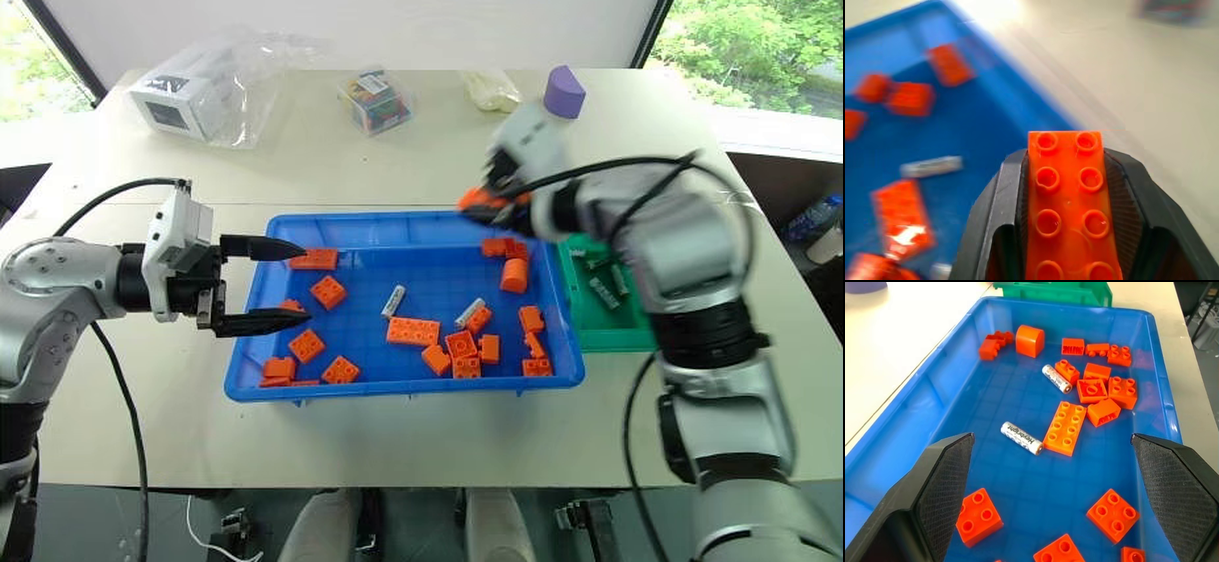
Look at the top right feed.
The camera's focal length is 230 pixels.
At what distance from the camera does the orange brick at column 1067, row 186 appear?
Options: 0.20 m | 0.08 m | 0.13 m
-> 0.08 m
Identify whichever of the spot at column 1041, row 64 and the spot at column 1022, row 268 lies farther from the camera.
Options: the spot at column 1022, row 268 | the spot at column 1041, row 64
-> the spot at column 1041, row 64
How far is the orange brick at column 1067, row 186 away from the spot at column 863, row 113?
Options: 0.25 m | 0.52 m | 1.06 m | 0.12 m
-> 0.25 m
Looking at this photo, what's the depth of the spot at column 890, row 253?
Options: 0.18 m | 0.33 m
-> 0.18 m
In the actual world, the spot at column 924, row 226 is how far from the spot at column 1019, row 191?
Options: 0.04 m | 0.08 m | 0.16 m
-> 0.16 m
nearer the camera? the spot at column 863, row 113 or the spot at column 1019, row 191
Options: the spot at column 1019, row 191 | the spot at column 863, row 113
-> the spot at column 1019, row 191
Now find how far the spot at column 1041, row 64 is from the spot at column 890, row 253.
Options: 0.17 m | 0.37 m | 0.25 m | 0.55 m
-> 0.25 m
